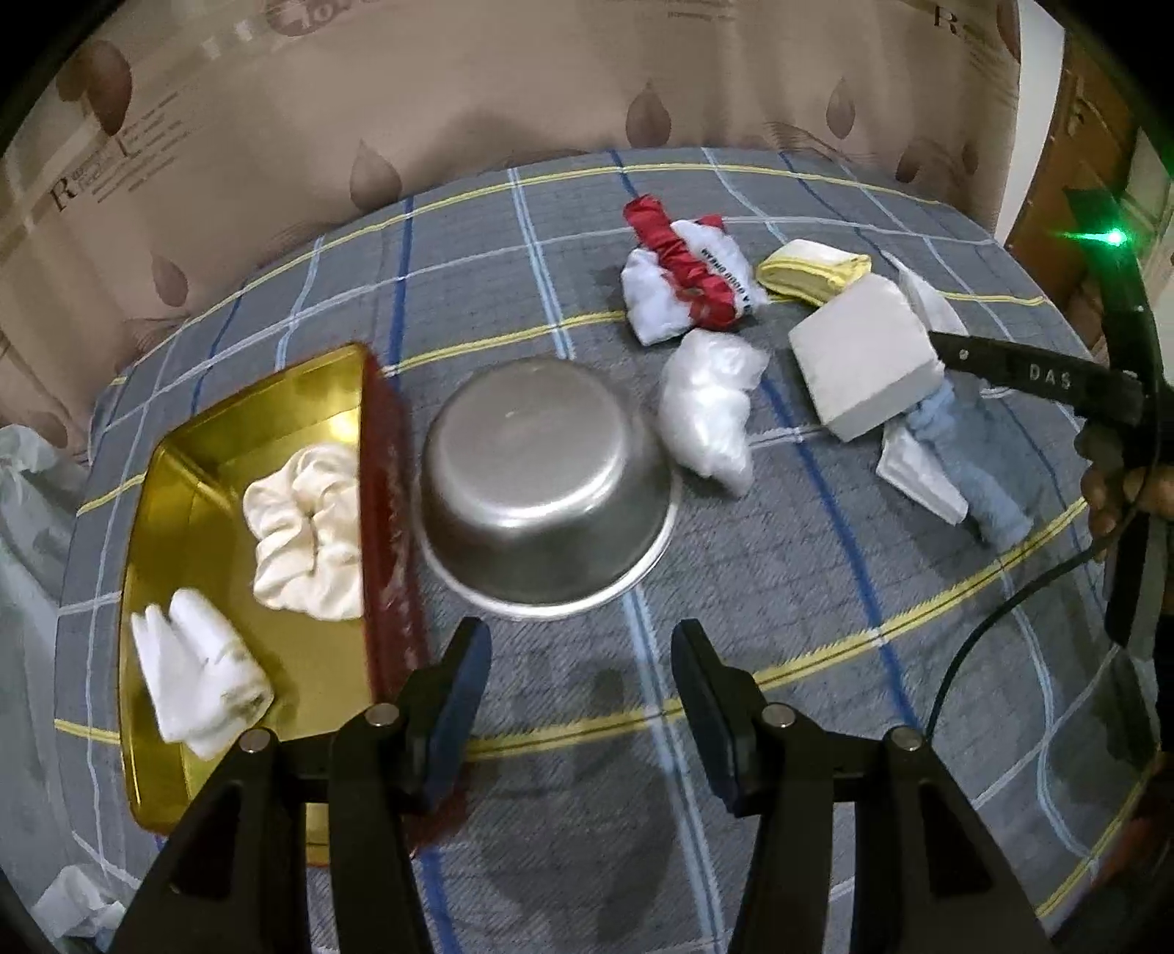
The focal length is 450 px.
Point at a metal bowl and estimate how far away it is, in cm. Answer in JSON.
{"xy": [548, 494], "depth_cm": 16.4}
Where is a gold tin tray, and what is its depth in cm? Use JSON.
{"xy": [202, 459], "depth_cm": 22.4}
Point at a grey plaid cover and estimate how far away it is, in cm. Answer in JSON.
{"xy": [596, 839], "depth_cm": 13.8}
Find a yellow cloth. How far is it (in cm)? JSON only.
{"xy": [813, 273], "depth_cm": 23.6}
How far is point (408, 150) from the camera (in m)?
0.308
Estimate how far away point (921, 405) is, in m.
0.172
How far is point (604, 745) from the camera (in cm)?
15.6
